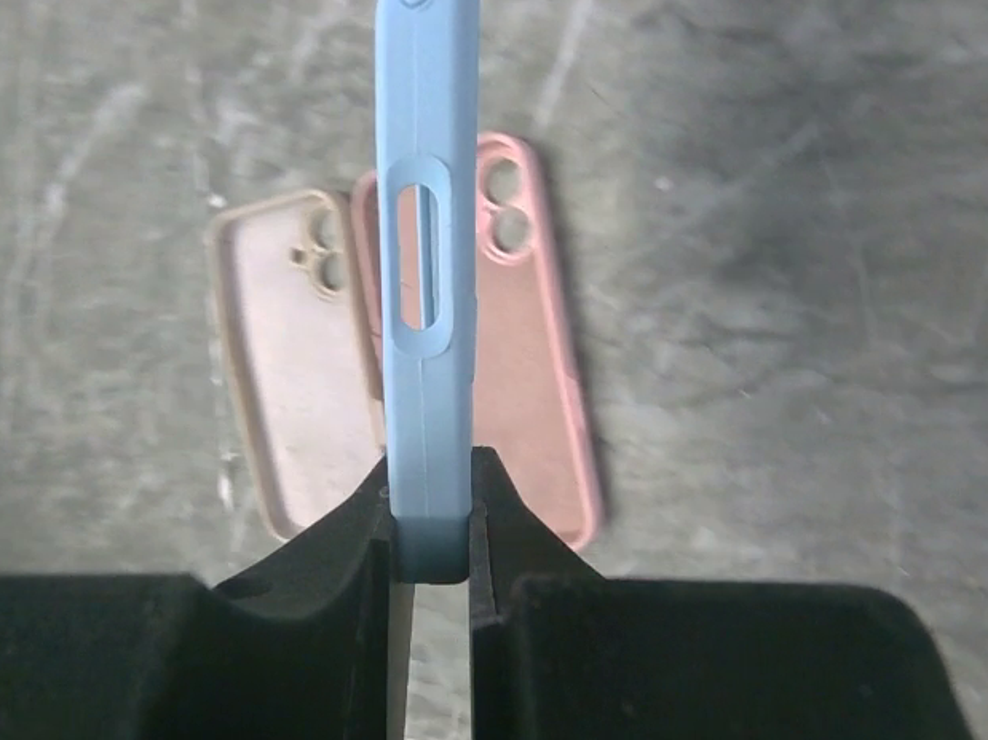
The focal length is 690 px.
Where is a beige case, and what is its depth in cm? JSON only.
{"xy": [300, 364], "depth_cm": 30.3}
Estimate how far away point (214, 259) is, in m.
0.311
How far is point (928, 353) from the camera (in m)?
0.199
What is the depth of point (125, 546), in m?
0.392
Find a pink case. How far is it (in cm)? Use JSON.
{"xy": [525, 388], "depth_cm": 25.6}
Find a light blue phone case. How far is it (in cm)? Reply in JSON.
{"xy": [426, 31], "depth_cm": 8.3}
